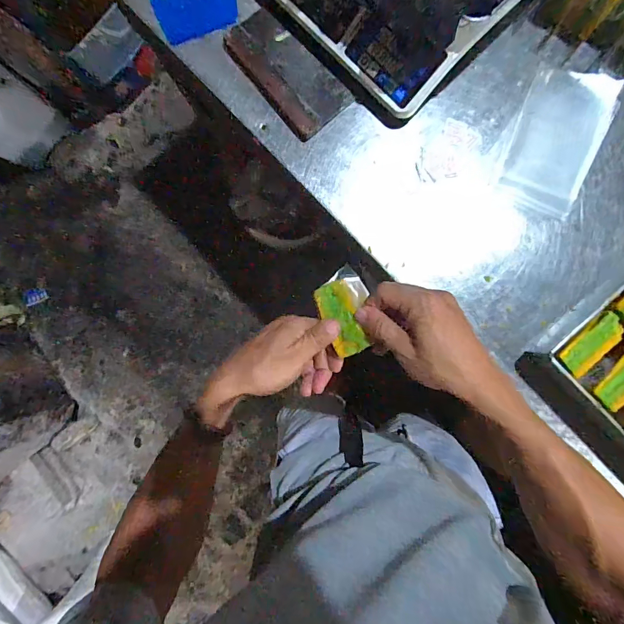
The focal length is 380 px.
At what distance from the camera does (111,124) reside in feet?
4.482

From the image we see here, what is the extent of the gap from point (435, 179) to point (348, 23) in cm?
23.6

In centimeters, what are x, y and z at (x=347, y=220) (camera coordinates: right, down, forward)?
(5.0, -13.4, 55.0)

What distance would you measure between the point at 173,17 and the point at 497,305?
64.8 centimetres

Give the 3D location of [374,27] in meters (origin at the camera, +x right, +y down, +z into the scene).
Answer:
(0.079, -0.366, 0.477)

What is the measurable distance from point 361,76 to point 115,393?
1361 millimetres

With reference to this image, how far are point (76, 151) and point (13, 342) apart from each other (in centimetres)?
75.4

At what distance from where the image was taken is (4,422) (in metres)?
1.059

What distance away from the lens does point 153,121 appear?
1374mm

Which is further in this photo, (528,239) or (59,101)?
(59,101)

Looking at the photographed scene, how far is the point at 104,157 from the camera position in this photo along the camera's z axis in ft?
4.624

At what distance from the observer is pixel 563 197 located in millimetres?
532

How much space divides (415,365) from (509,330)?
0.956 feet

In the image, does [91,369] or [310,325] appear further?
[91,369]

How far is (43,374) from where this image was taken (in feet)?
3.937

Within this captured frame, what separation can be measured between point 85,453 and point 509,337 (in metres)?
1.456

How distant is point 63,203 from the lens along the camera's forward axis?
4.710ft

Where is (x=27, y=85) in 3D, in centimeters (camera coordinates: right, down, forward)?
(-96.3, -76.8, 121.1)

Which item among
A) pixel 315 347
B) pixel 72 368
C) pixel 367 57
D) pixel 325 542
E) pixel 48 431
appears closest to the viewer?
pixel 325 542

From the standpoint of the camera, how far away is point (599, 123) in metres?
0.517

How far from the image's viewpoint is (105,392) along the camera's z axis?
4.587ft

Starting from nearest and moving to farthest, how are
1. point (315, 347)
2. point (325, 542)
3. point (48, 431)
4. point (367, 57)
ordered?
1. point (325, 542)
2. point (315, 347)
3. point (367, 57)
4. point (48, 431)

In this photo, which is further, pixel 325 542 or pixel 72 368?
pixel 72 368
